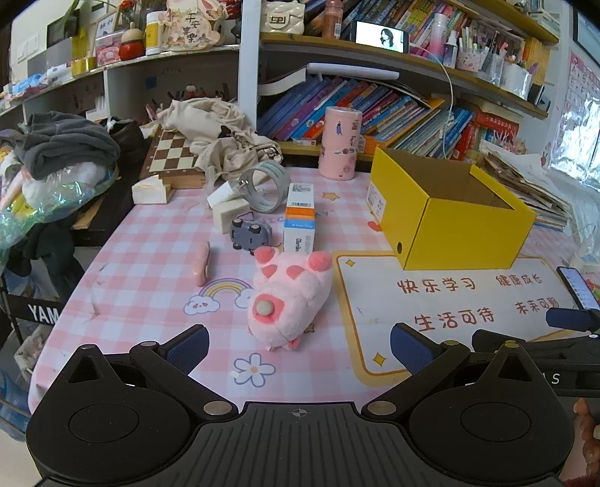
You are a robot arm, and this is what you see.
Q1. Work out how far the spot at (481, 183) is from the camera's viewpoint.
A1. 48.1 cm

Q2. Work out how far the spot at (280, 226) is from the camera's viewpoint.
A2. 45.3 cm

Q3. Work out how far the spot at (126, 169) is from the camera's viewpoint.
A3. 51.0 cm

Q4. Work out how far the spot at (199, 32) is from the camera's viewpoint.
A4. 44.6 cm

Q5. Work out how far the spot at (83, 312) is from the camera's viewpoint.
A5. 27.3 cm

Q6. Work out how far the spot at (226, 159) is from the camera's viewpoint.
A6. 53.8 cm

